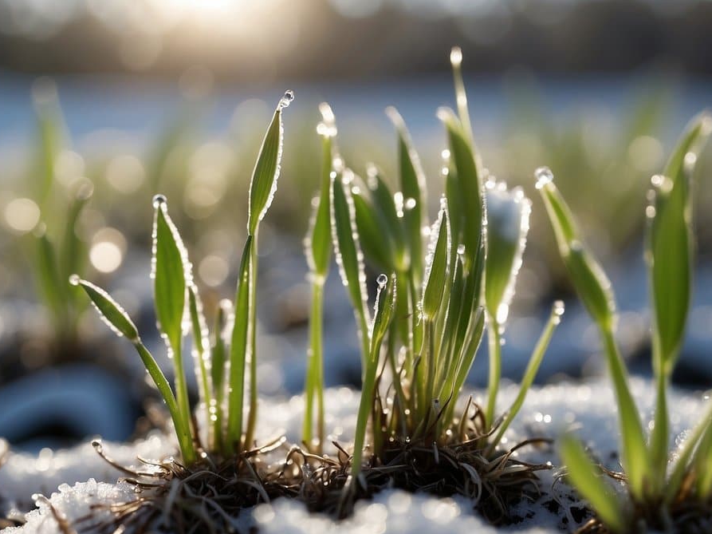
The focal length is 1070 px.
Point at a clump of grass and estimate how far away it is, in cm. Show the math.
Position in the image: (432, 298)
Edges: (410, 480), (454, 52)
Size in pixels = sqrt((454 - 410)^2 + (480 - 52)^2) = 430 px
True size ≈ 9.5 cm
Depth = focal length * true size / size in pixels = 1070 * 9.5 / 430 = 23.6 cm
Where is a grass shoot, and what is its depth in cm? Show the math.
Position in the image: (188, 314)
Edges: (188, 464), (287, 91)
Size in pixels = sqrt((287 - 188)^2 + (464 - 91)^2) = 386 px
True size ≈ 8.7 cm
Depth = focal length * true size / size in pixels = 1070 * 8.7 / 386 = 24.1 cm
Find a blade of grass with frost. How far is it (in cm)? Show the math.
Position in the image: (670, 273)
Edges: (654, 484), (692, 120)
Size in pixels = sqrt((692 - 654)^2 + (484 - 120)^2) = 366 px
True size ≈ 7.0 cm
Depth = focal length * true size / size in pixels = 1070 * 7.0 / 366 = 20.5 cm
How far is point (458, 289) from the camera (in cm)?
23.4
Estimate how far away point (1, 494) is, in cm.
27.9
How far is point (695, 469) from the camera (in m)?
0.209
